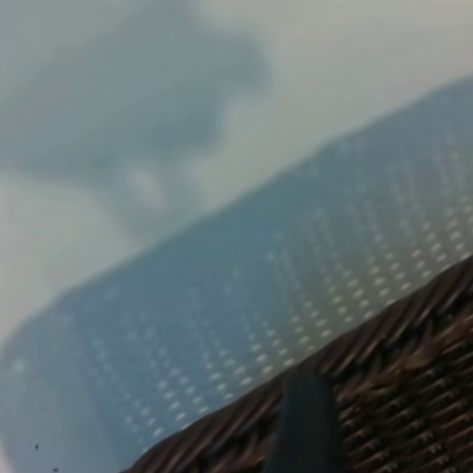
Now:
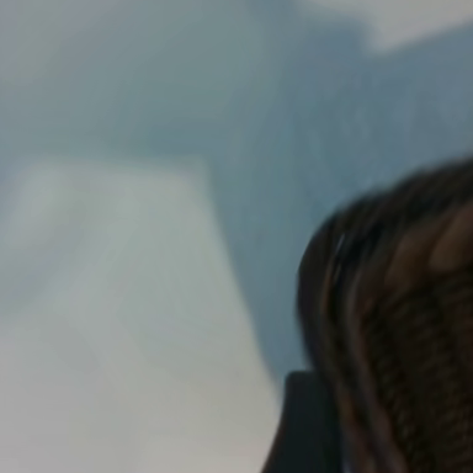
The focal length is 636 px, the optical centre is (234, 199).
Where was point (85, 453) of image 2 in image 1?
out of view
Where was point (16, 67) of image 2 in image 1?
out of view
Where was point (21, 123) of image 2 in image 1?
out of view
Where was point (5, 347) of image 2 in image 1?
out of view
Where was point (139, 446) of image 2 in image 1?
out of view
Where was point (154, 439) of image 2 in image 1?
out of view
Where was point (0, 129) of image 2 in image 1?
out of view
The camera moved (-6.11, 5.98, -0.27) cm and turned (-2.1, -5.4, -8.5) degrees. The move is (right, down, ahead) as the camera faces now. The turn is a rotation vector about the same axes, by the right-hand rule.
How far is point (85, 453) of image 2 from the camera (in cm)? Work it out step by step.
Same point in image 1: out of view, so can't triangulate
Depth by eye ≈ 25.9 cm
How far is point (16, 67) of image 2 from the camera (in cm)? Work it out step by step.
Same point in image 1: out of view, so can't triangulate
Depth by eye ≈ 26.7 cm
